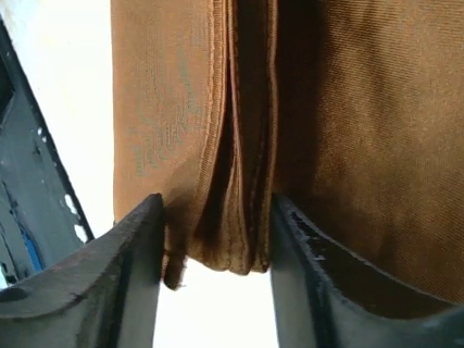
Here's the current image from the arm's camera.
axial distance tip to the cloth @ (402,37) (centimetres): 1.3
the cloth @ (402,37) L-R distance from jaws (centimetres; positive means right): 4.7
